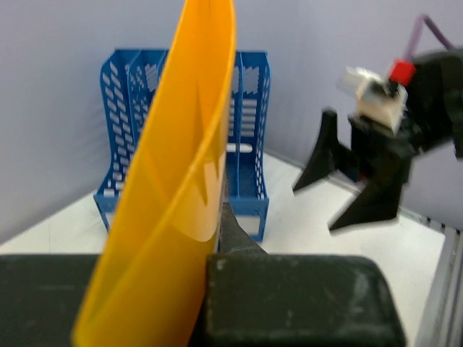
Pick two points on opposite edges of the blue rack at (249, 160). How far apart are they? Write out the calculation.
True span: about 33.7 cm
Edge pixels: (247, 215), (249, 52)
Span in the image = sqrt((249 - 247)^2 + (215 - 52)^2) = 163 px
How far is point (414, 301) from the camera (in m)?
0.495
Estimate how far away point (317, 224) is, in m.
0.628
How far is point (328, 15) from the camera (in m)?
0.615
